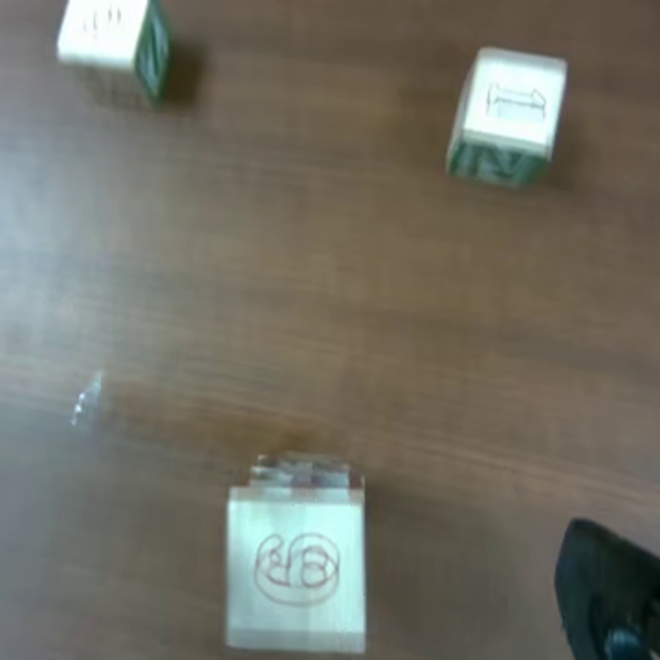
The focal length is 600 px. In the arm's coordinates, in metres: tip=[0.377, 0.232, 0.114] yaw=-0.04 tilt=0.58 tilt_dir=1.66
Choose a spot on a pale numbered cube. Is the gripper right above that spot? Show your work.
Pale numbered cube: pixel (296, 525)
Spot straight below the gripper: (283, 513)
Offset right in the picture: about 0.002 m
Offset up in the picture: about -0.002 m
Picture right, in the arm's axes = (cos(yaw), sin(yaw)) = (cos(-0.04), sin(-0.04)) = (0.999, -0.040)
Picture up, in the arm's axes = (-sin(yaw), cos(yaw)) = (0.040, 0.999)
Move = offset right * picture right + offset up * picture up = 0.002 * (0.999, -0.040) + (-0.002) * (0.040, 0.999) = (0.002, -0.002) m
Goal = tip + move = (0.377, 0.232) + (0.002, -0.002) = (0.379, 0.230) m
Length of the move = sqrt(0.002^2 + (-0.002)^2) = 0.003 m
Lined up (within 0.02 m)? 0.003 < 0.02, so yes
